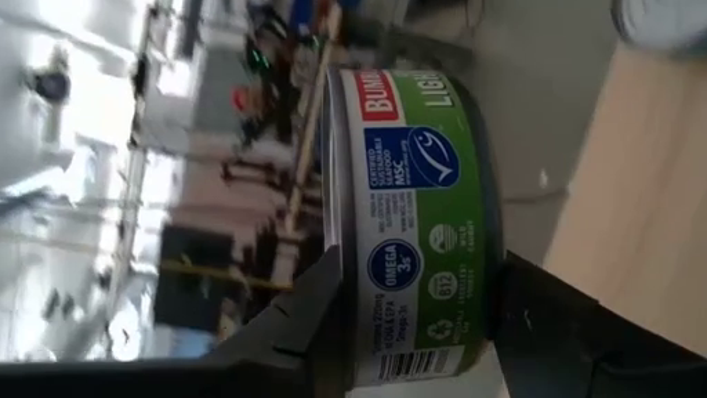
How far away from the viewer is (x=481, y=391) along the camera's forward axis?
186.1 cm

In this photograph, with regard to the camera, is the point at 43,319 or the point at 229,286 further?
the point at 43,319

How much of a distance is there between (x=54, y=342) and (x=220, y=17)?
2792 millimetres

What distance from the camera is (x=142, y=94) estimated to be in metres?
3.332

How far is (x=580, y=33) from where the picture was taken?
158.3 centimetres

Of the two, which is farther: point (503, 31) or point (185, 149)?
point (185, 149)

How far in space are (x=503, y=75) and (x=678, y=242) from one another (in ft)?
6.854

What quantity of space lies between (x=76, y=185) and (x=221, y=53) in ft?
4.803

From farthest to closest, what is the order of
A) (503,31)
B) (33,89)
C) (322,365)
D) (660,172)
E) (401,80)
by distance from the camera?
(33,89), (503,31), (660,172), (401,80), (322,365)

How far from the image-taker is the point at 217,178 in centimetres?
336.7

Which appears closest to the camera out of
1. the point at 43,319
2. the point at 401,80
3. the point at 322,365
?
the point at 322,365

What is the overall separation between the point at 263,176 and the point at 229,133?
42.1cm

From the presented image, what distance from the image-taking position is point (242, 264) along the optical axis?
296.1 centimetres

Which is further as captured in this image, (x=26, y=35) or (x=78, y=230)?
(x=78, y=230)

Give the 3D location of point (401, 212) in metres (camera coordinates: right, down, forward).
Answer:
(0.009, 0.003, 0.087)

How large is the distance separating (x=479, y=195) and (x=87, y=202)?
3915 mm

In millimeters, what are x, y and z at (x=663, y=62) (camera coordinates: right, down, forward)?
(161, -71, 219)

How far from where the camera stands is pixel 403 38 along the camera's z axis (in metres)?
2.489

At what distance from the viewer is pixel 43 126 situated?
3324 millimetres

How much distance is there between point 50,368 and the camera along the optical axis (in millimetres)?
37

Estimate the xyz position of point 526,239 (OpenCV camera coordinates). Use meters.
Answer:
(0.667, 0.156, 1.678)

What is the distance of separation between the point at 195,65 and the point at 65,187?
52.12 inches

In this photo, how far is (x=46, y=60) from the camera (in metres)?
3.225
